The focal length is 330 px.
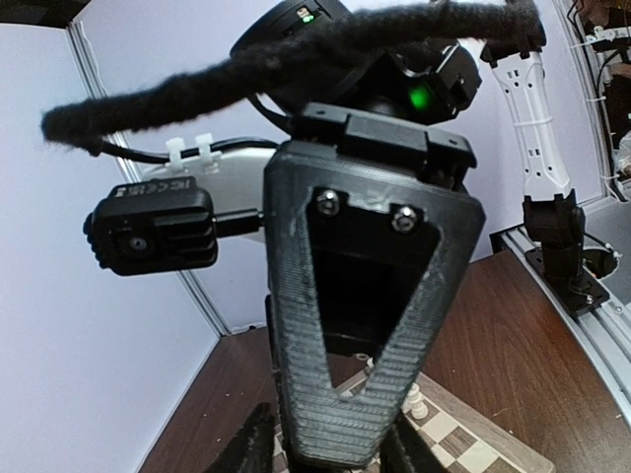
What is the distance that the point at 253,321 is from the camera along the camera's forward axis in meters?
0.87

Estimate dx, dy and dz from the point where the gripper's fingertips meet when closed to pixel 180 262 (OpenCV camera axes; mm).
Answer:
(-61, -46, 36)

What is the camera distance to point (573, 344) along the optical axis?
12.77 inches

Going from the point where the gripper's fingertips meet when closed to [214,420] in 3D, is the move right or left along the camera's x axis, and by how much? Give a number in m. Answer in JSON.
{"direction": "left", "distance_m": 0.193}

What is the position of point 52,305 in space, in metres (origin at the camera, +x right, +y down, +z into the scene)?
(-0.478, 0.105, 0.443)

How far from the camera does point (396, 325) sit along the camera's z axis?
0.243 feet

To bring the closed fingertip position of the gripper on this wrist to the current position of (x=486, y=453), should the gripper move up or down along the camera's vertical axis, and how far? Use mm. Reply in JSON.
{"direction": "down", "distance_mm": 145}

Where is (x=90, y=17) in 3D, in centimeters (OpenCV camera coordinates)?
(-60.2, -58.8, 56.4)

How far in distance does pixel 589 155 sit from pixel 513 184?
7.90 inches

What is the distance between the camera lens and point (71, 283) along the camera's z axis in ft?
1.63

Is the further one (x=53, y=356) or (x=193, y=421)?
(x=193, y=421)

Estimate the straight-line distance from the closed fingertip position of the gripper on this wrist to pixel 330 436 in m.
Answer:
0.04

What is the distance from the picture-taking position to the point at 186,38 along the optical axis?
57.9 centimetres

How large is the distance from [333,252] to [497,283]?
51.4 cm

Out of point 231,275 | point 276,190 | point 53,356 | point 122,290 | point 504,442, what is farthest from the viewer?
point 231,275

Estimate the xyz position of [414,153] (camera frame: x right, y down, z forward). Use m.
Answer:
(0.027, -0.028, 0.096)

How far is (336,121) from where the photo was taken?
0.327 feet

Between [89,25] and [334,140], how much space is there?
935 millimetres

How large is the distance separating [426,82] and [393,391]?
0.17m

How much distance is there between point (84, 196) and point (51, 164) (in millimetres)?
105

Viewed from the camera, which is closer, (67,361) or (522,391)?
(522,391)

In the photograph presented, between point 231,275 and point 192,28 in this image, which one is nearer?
point 192,28

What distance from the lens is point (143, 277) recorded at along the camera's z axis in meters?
0.68

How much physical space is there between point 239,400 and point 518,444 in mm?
454

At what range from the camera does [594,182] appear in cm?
56.0

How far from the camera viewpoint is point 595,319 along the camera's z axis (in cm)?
33.1

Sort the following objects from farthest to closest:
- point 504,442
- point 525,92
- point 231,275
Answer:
point 231,275 → point 525,92 → point 504,442
